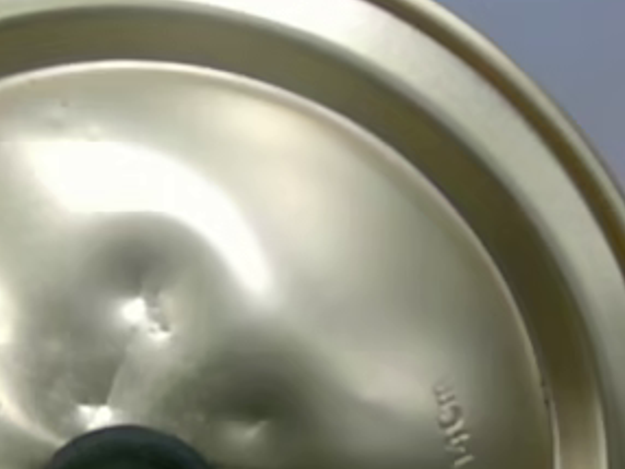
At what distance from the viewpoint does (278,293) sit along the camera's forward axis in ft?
0.53

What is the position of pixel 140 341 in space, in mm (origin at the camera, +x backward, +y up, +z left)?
(-157, -20, 32)

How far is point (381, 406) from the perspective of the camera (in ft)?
0.53

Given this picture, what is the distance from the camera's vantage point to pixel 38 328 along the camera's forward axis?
0.506 feet

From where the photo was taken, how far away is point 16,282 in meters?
0.15

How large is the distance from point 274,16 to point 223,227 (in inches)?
1.61

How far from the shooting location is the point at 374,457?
0.16 m

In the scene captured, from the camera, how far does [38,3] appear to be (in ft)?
0.52

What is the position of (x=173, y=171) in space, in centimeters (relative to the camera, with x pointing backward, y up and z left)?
(-16.3, 1.2, 2.7)

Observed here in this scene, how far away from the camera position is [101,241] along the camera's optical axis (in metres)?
0.16

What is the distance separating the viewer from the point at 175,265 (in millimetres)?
160

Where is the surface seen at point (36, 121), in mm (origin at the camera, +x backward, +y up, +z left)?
(-161, 22, 53)

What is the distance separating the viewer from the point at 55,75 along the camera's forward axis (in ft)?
0.54
